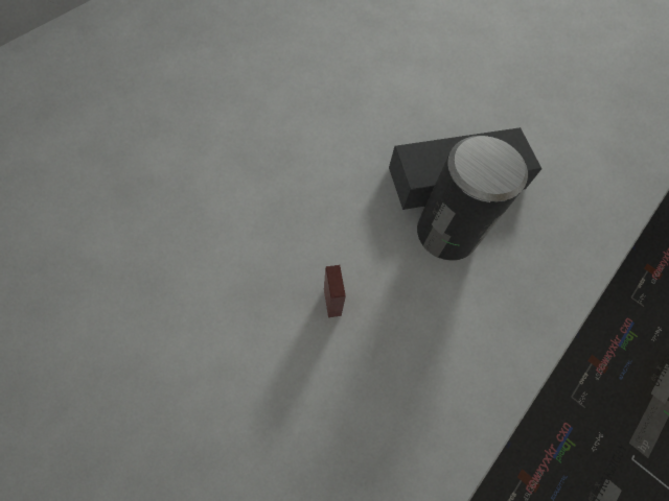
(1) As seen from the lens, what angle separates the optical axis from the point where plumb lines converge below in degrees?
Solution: 26 degrees
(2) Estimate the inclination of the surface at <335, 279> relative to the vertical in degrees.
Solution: 90 degrees
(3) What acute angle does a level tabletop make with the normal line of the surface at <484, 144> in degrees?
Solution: 90 degrees
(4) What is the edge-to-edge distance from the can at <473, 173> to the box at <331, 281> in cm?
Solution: 10.1 cm
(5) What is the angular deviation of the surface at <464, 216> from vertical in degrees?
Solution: 0 degrees
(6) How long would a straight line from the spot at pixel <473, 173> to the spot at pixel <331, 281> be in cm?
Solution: 14.5 cm
